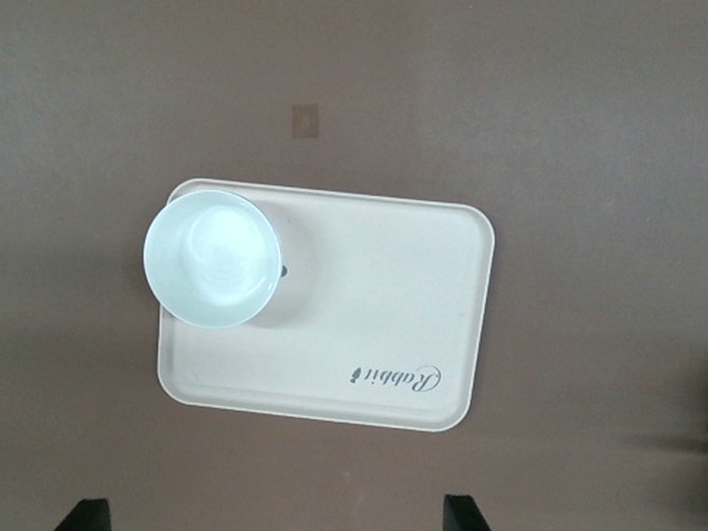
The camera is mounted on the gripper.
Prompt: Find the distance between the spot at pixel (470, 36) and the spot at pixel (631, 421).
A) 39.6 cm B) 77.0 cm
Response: A) 39.6 cm

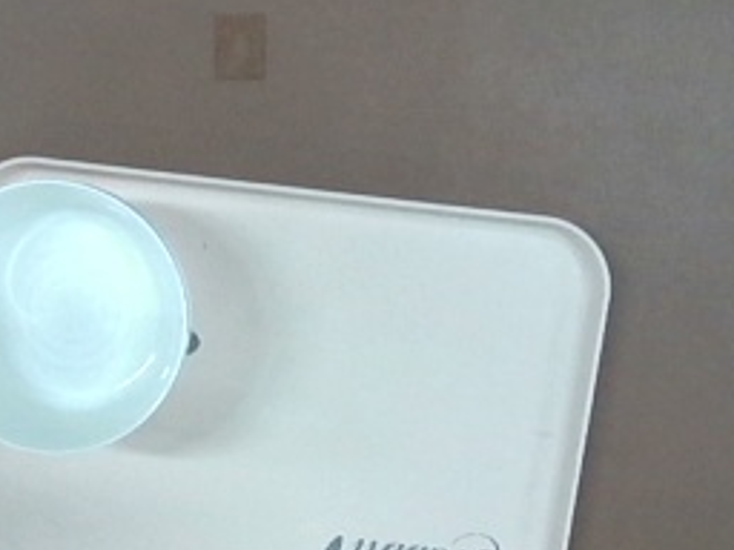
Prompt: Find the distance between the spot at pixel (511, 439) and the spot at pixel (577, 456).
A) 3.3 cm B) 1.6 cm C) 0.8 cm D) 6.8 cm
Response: A) 3.3 cm

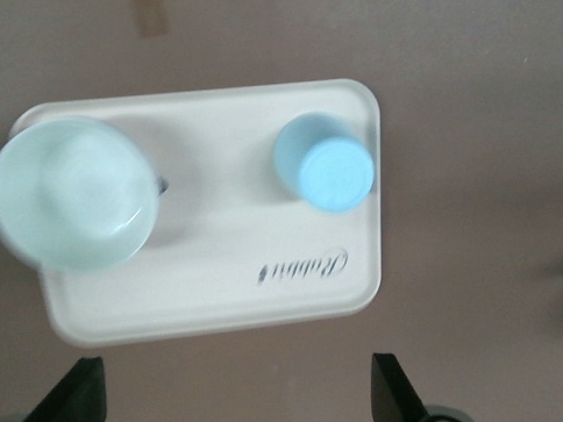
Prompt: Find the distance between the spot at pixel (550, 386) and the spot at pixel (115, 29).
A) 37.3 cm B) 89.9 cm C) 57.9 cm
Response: C) 57.9 cm

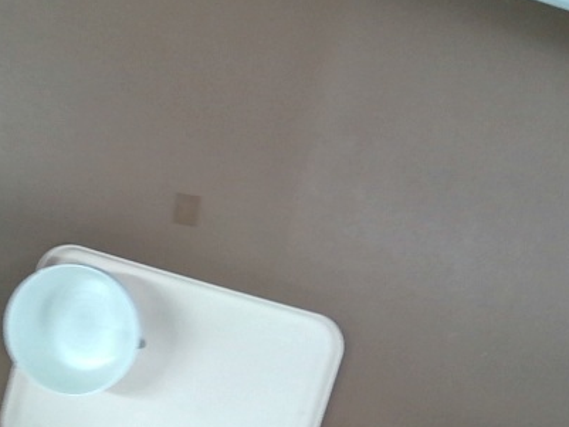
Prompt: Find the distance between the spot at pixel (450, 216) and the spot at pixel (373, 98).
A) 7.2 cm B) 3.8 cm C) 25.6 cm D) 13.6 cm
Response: D) 13.6 cm

